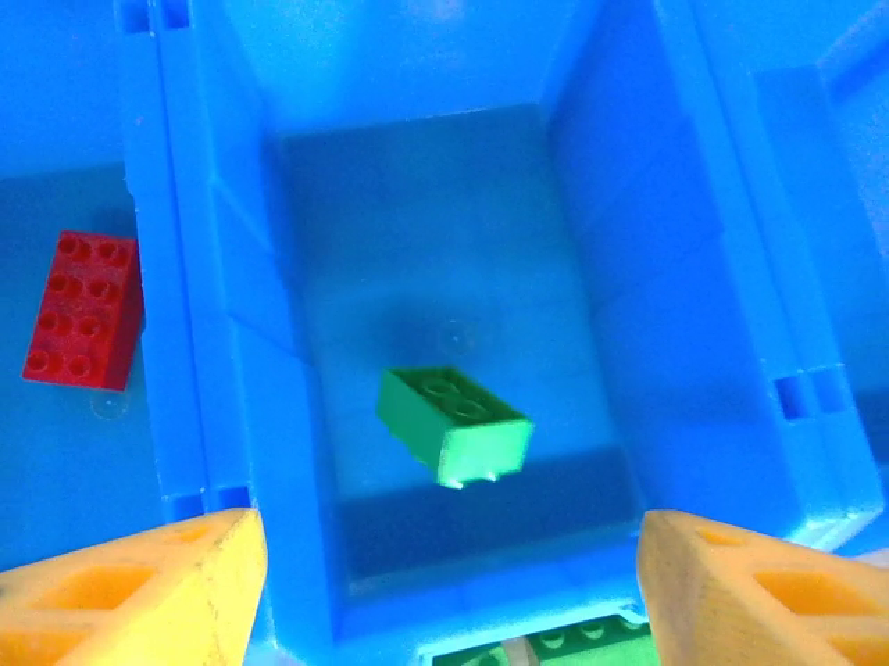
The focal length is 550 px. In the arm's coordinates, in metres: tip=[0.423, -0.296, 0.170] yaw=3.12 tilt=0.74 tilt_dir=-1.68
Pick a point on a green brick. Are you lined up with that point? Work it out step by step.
Green brick: pixel (454, 429)
Spot straight below the gripper: (423, 475)
Error right in the picture ~ 0.008 m
Error up in the picture ~ 0.016 m
Picture right, in the arm's axes = (cos(yaw), sin(yaw)) = (cos(3.12), sin(3.12)) = (-1.000, 0.022)
Picture up, in the arm's axes = (-sin(yaw), cos(yaw)) = (-0.022, -1.000)
Move = error right * picture right + error up * picture up = 0.008 * (-1.000, 0.022) + 0.016 * (-0.022, -1.000) = (-0.008, -0.016) m
New position = tip + move = (0.423, -0.296) + (-0.008, -0.016) = (0.415, -0.312) m
Length of the move = sqrt((-0.008)**2 + (-0.016)**2) = 0.018 m
Lined up (within 0.02 m)? 0.018 < 0.02, so yes
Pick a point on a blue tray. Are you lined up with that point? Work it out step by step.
Blue tray: pixel (209, 278)
Spot straight below the gripper: (423, 475)
Error right in the picture ~ -0.058 m
Error up in the picture ~ 0.050 m
Picture right, in the arm's axes = (cos(yaw), sin(yaw)) = (cos(3.12), sin(3.12)) = (-1.000, 0.022)
Picture up, in the arm's axes = (-sin(yaw), cos(yaw)) = (-0.022, -1.000)
Move = error right * picture right + error up * picture up = -0.058 * (-1.000, 0.022) + 0.050 * (-0.022, -1.000) = (0.057, -0.051) m
New position = tip + move = (0.423, -0.296) + (0.057, -0.051) = (0.480, -0.347) m
Length of the move = sqrt(0.057**2 + (-0.051)**2) = 0.076 m
Lined up (within 0.02 m)? 0.076 >= 0.02, so no
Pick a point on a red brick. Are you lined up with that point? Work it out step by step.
Red brick: pixel (84, 308)
Spot straight below the gripper: (423, 475)
Error right in the picture ~ -0.140 m
Error up in the picture ~ 0.064 m
Picture right, in the arm's axes = (cos(yaw), sin(yaw)) = (cos(3.12), sin(3.12)) = (-1.000, 0.022)
Picture up, in the arm's axes = (-sin(yaw), cos(yaw)) = (-0.022, -1.000)
Move = error right * picture right + error up * picture up = -0.140 * (-1.000, 0.022) + 0.064 * (-0.022, -1.000) = (0.139, -0.067) m
New position = tip + move = (0.423, -0.296) + (0.139, -0.067) = (0.562, -0.363) m
Length of the move = sqrt(0.139**2 + (-0.067)**2) = 0.154 m
Lined up (within 0.02 m)? 0.154 >= 0.02, so no
